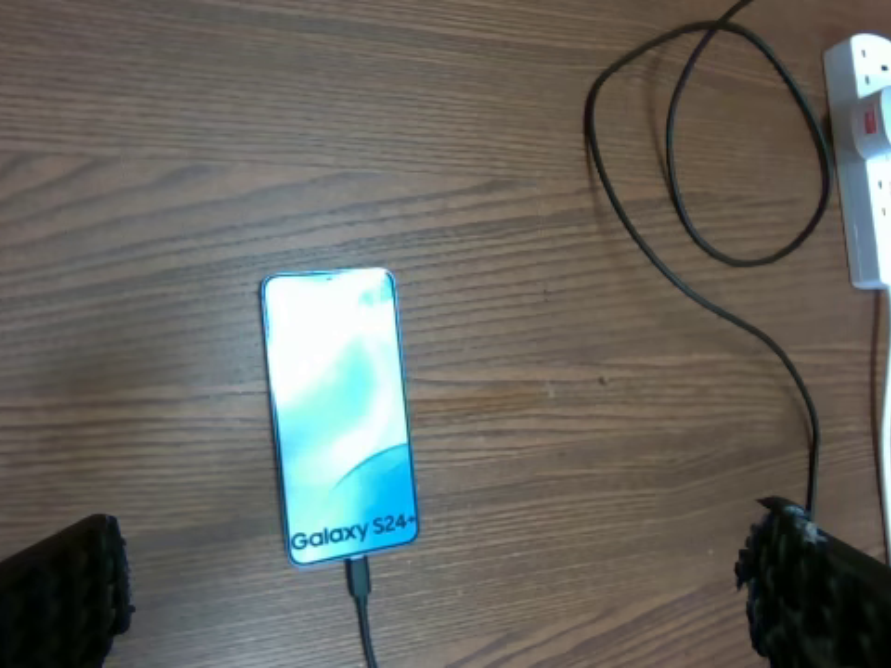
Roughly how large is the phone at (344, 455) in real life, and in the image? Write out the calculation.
Actual size ≈ 15.8 cm
Edges: (326, 271), (354, 555)
Size in pixels = √((354 - 326)² + (555 - 271)²) = 285 px
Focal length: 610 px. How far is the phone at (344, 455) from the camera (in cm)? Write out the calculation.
Distance = focal length × actual size / size in pixels = 610 × 15.8 / 285 = 33.8 cm
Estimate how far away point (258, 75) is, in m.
0.34
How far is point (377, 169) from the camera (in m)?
0.36
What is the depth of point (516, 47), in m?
0.40
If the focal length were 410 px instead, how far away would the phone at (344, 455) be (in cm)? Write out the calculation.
Distance = focal length × actual size / size in pixels = 410 × 15.8 / 285 = 22.7 cm
